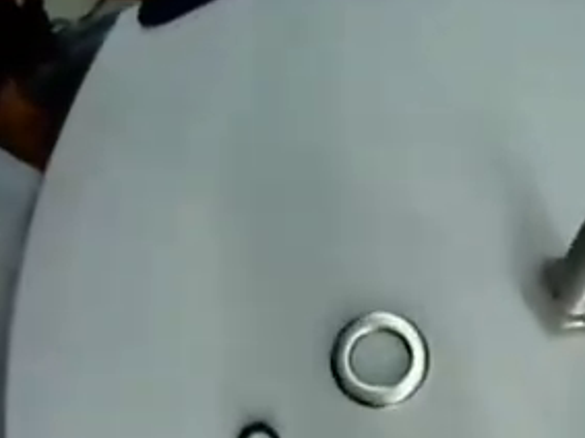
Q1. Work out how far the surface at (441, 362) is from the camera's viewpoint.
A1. about 14.1 cm

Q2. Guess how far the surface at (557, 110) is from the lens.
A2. about 20.2 cm

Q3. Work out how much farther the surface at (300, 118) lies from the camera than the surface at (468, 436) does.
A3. about 11.1 cm

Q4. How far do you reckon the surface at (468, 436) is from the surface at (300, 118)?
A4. about 17.6 cm

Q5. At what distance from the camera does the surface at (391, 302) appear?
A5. about 15.9 cm

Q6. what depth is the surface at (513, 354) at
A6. about 13.5 cm

